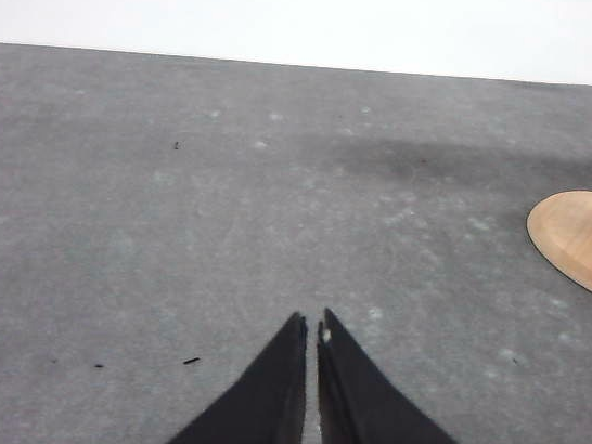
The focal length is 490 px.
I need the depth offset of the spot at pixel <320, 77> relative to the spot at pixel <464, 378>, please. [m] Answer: The spot at pixel <320, 77> sits deeper in the scene than the spot at pixel <464, 378>, by 0.403 m.
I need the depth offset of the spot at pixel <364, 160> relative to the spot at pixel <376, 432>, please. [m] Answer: The spot at pixel <364, 160> sits deeper in the scene than the spot at pixel <376, 432>, by 0.394 m.
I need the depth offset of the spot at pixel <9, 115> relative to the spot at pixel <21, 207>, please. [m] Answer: The spot at pixel <9, 115> sits deeper in the scene than the spot at pixel <21, 207>, by 0.124 m.
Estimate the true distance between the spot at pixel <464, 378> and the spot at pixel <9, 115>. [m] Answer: The 3D distance between the spot at pixel <464, 378> and the spot at pixel <9, 115> comes to 0.465 m.
